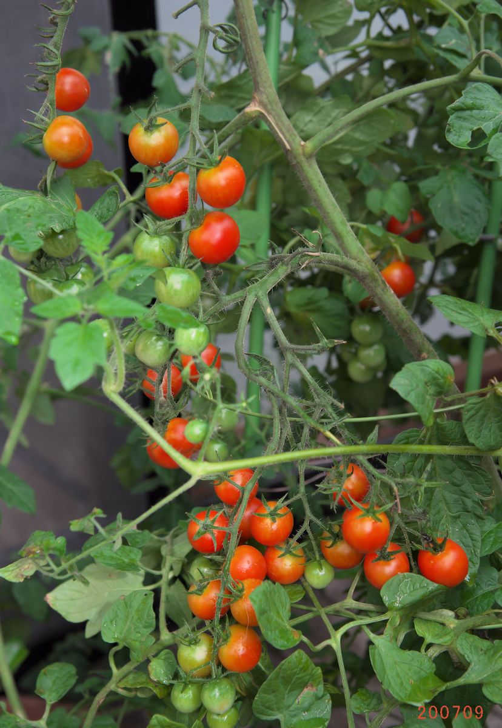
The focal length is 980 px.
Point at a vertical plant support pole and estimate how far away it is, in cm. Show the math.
Position in the image: (485, 281)
Edge pixels: (470, 390), (498, 166)
Size in pixels = sqrt((498 - 470)**2 + (390 - 166)**2) = 226 px
Physical size ~ 17.2 cm
Depth = focal length * physical size / size in pixels = 980 * 17.2 / 226 = 74.6 cm
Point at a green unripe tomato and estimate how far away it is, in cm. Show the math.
Position in the image: (177, 287)
Edge pixels: (155, 281), (200, 292)
Size in pixels = sqrt((200 - 155)**2 + (292 - 281)**2) = 46 px
Physical size ~ 2.4 cm
Depth = focal length * physical size / size in pixels = 980 * 2.4 / 46 = 51.1 cm
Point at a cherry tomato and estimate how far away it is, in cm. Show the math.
Position in the image: (214, 239)
Edge pixels: (197, 258), (232, 218)
Size in pixels = sqrt((232 - 197)**2 + (258 - 218)**2) = 53 px
Physical size ~ 2.8 cm
Depth = focal length * physical size / size in pixels = 980 * 2.8 / 53 = 51.8 cm
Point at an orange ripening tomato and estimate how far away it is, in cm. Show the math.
Position in the image: (222, 183)
Edge pixels: (203, 200), (240, 166)
Size in pixels = sqrt((240 - 203)**2 + (200 - 166)**2) = 50 px
Physical size ~ 2.7 cm
Depth = focal length * physical size / size in pixels = 980 * 2.7 / 50 = 52.9 cm
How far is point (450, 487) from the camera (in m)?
0.571
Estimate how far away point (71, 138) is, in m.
0.532
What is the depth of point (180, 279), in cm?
49.9
